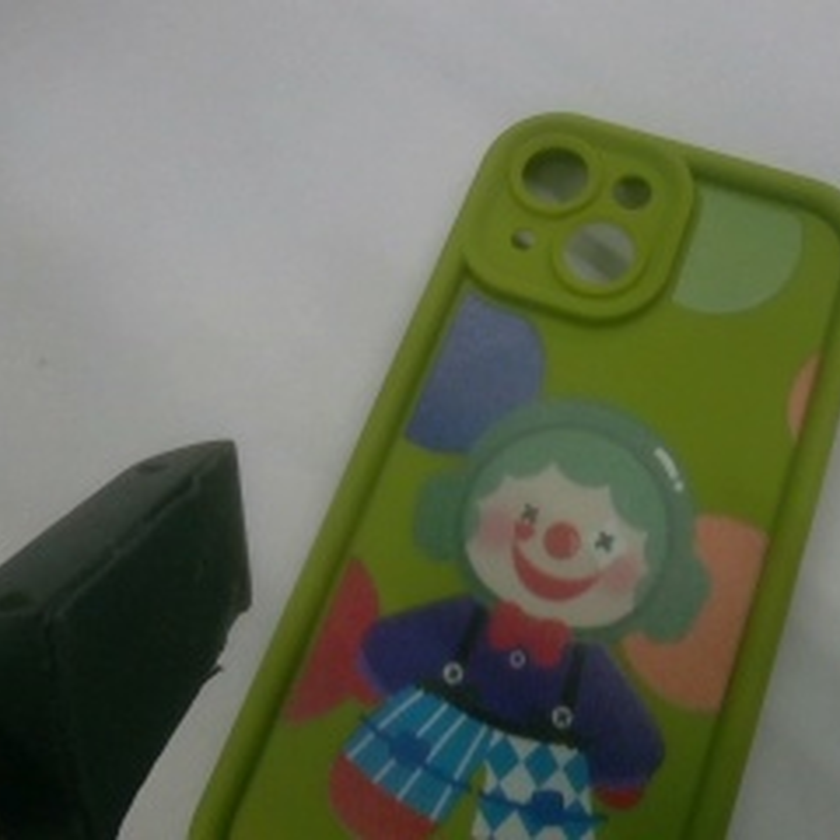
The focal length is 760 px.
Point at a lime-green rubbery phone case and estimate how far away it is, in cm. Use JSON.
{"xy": [512, 677], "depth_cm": 12.4}
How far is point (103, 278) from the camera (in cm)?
16.3
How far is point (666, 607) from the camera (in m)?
0.126
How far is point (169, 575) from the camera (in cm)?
6.9
